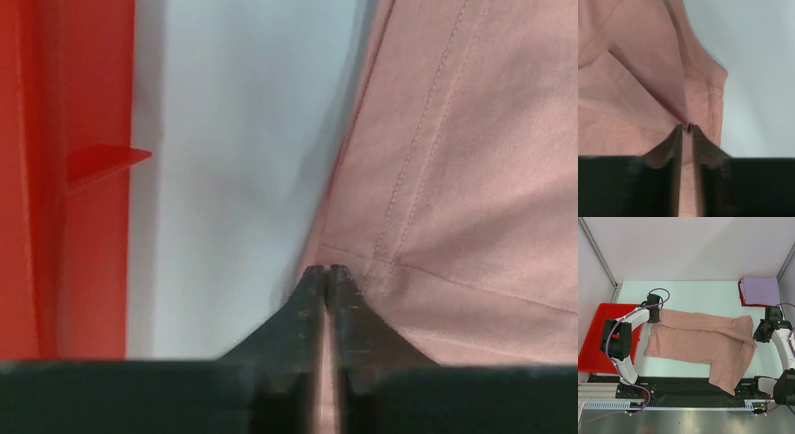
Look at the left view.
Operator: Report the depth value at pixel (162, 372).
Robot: approx. 35 millimeters
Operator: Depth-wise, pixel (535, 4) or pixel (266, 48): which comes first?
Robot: pixel (535, 4)
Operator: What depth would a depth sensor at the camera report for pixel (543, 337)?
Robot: approx. 173 millimeters
